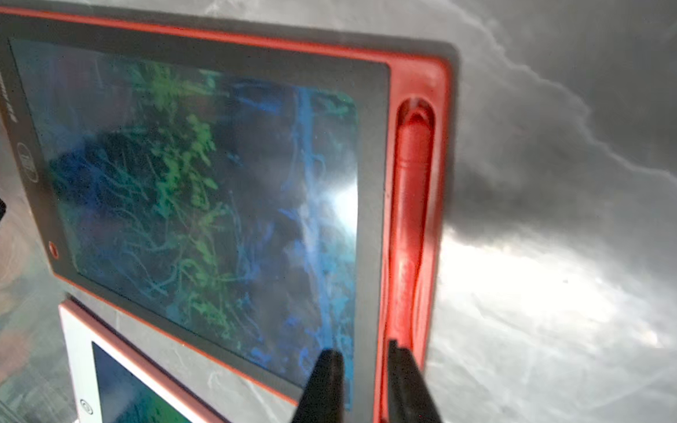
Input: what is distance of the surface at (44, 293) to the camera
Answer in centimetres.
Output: 25.2 cm
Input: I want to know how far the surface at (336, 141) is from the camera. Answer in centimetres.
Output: 11.3 cm
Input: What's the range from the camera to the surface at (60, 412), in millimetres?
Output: 323 mm
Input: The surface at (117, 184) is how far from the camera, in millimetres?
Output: 169 mm
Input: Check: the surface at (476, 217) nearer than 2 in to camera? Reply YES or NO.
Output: NO
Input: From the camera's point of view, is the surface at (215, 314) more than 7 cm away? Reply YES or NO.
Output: YES
